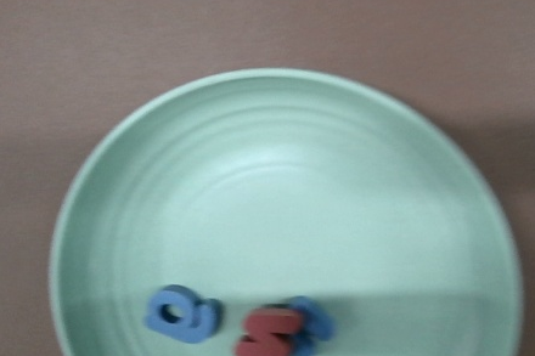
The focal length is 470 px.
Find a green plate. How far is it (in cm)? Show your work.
Position in the image: (257, 187)
Edge pixels: (51, 281), (519, 281)
Span in the image = 519 - 51 = 468 px
Real span ≈ 19.7 cm
Depth = focal length × real span / span in the image = 470 × 19.7 / 468 = 19.8 cm
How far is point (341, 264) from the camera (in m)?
0.216
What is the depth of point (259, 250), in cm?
21.8
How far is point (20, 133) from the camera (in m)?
0.219
